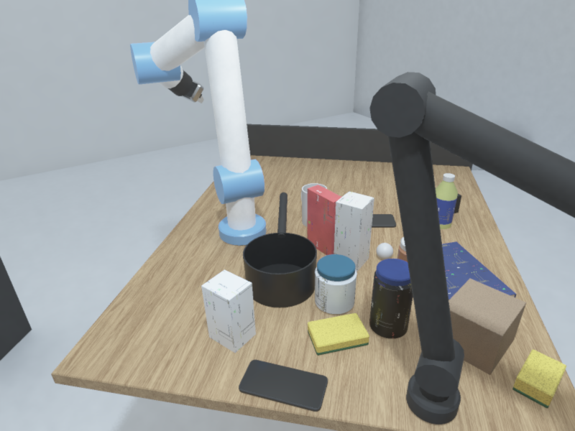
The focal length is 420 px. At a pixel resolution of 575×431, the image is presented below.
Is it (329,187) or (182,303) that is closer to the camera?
(182,303)

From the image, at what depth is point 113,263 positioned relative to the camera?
2367 millimetres

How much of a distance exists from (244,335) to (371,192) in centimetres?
77.9

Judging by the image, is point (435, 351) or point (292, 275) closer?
point (435, 351)

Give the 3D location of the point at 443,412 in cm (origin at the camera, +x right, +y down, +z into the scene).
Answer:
(24.6, 31.2, 65.8)

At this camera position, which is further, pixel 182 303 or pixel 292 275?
pixel 182 303

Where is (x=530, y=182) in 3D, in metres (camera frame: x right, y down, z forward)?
(0.255, -0.035, 0.437)

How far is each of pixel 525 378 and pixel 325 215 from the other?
536 mm

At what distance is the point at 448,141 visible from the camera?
472 mm

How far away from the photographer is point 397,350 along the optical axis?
81.1 cm

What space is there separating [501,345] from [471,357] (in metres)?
0.060

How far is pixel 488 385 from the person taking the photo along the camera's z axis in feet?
2.420

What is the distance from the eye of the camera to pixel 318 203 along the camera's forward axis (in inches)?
41.66

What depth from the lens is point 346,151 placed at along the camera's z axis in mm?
1670

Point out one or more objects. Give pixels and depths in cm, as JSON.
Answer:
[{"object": "jar", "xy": [391, 299], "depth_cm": 78.3}, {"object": "bottle", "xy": [446, 200], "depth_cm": 116.0}, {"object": "sponge", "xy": [337, 334], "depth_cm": 81.8}, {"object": "pot", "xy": [280, 260], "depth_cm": 106.0}]

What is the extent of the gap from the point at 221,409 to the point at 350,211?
19.67 inches

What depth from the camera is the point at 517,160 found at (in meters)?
0.437

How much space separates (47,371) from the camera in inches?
67.23
